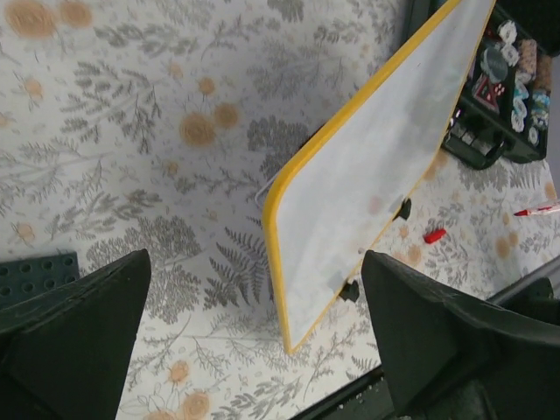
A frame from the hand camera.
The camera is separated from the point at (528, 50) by 684 millimeters.
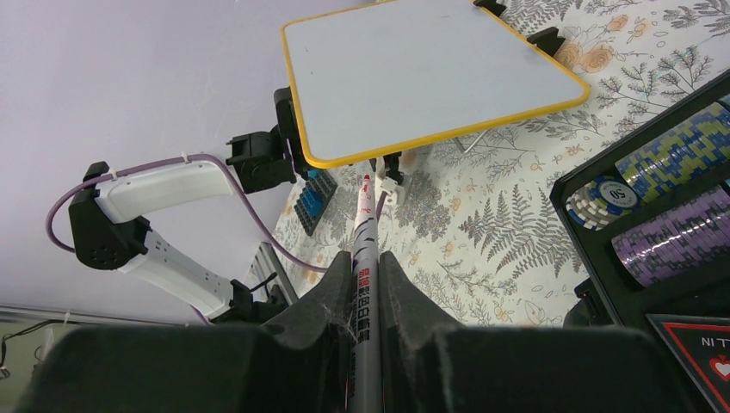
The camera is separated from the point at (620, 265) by 262 millimeters.
